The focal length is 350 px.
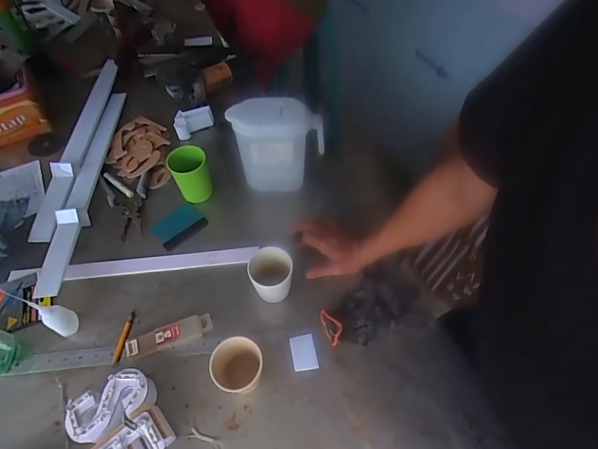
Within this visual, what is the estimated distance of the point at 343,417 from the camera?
532 mm

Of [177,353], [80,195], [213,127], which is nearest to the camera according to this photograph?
[177,353]

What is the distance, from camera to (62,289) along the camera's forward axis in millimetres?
659

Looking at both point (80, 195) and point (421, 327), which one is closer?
point (421, 327)

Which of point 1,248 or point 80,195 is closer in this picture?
point 1,248

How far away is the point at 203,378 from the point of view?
1.843 feet

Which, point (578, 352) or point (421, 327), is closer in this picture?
point (578, 352)

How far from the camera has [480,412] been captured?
521 mm

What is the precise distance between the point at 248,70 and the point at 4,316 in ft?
3.028

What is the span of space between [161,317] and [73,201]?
36.4 centimetres

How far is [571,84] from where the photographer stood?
299 mm

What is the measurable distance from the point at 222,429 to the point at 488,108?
54.7 centimetres

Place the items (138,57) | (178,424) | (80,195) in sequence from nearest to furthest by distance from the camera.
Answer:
(178,424)
(80,195)
(138,57)

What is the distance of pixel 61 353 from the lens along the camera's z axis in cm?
60.1

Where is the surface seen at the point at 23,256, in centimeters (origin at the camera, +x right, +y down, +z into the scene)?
(-52.9, 6.1, 66.6)

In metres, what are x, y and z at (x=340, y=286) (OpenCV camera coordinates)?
(0.076, 0.114, 0.641)

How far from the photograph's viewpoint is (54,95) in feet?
3.567

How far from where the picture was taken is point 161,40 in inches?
43.74

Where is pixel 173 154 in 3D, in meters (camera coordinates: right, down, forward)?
(-0.256, -0.143, 0.710)

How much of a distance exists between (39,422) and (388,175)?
1813 millimetres

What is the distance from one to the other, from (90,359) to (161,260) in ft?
0.661

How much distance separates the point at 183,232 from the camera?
71.6 cm

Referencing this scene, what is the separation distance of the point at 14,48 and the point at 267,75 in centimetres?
75.5
